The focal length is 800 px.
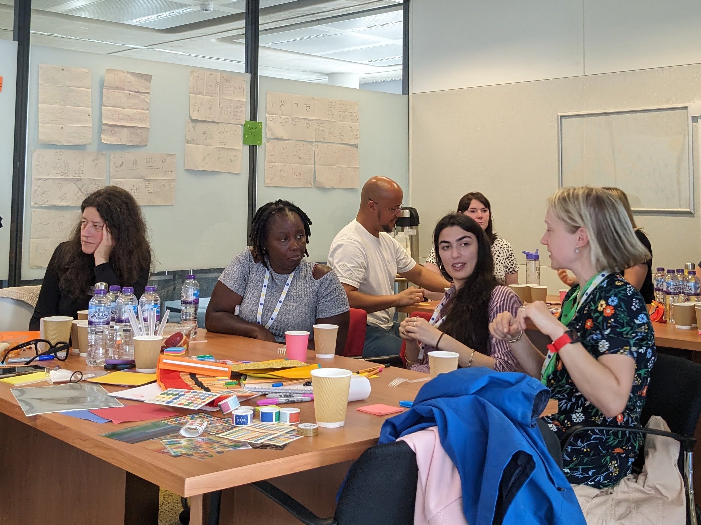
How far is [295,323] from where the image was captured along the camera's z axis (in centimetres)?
339

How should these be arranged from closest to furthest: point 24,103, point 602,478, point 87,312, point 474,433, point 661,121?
point 474,433 < point 602,478 < point 87,312 < point 24,103 < point 661,121

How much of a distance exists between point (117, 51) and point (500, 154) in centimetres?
295

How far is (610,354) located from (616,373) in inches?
2.0

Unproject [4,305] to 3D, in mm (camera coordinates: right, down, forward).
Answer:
(-1611, 202, 3693)

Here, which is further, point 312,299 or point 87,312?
point 312,299

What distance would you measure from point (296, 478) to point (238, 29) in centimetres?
414

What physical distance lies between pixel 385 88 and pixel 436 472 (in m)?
5.35

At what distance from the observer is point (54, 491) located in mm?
2432

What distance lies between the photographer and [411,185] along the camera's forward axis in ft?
22.2

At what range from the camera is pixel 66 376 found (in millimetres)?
2313

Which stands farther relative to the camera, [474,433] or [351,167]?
[351,167]

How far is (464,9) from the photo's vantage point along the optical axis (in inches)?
251

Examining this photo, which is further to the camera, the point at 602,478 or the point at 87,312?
the point at 87,312

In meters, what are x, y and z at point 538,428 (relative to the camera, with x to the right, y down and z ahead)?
(0.39, 0.35, 1.69)

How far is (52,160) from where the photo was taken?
180 inches

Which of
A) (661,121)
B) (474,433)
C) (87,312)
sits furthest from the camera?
(661,121)

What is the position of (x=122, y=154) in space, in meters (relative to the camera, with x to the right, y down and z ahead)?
(-1.39, -0.66, 4.86)

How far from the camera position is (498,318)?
7.89 ft

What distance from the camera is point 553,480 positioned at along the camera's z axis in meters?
1.57

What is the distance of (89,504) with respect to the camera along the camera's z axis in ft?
7.60

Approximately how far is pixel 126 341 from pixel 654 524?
1685 mm

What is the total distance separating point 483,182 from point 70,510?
15.0 ft
